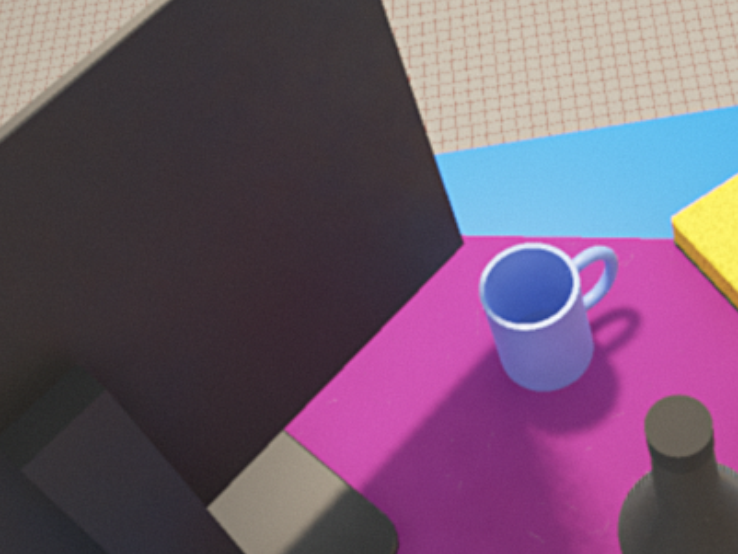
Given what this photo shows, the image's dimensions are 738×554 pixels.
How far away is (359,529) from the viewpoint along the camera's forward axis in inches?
35.96

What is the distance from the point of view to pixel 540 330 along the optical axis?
0.876 metres

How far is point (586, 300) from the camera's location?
946 mm

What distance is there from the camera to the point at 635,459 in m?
0.899

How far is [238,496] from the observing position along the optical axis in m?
0.950

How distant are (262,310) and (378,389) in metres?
0.206

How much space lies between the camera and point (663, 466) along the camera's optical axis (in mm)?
585

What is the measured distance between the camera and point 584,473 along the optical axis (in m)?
0.903

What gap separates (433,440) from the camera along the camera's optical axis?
94.6 centimetres

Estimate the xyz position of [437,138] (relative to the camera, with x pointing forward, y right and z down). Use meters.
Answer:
(2.065, 0.105, -0.214)

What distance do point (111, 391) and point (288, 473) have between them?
23.9 centimetres

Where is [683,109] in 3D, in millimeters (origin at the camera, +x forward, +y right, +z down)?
(1978, 474, -252)
